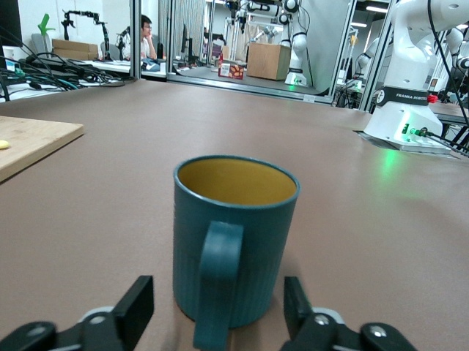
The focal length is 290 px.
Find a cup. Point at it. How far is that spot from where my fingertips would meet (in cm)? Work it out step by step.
Where the fingertips would meet: at (218, 285), depth: about 16.4 cm
Cup: at (234, 220), depth: about 14.5 cm
Forward = object depth - fingertip depth = 14.5 - 16.4 = -1.9 cm
Right of the fingertips: about 0.9 cm
Down from the fingertips: about -4.1 cm
Straight-line distance = sqrt(forward^2 + right^2 + down^2) = sqrt((-1.9)^2 + 0.9^2 + (-4.1)^2) = 4.6 cm
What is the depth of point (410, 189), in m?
0.48
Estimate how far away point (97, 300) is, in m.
0.19
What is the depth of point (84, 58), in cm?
227.4
